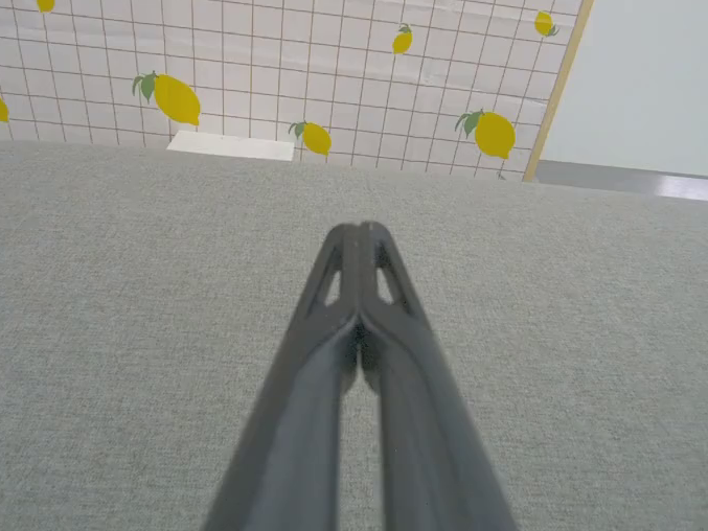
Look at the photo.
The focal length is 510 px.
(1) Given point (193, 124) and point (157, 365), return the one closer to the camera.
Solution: point (157, 365)
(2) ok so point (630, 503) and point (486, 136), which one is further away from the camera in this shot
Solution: point (486, 136)
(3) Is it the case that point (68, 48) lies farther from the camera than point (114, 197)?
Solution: yes
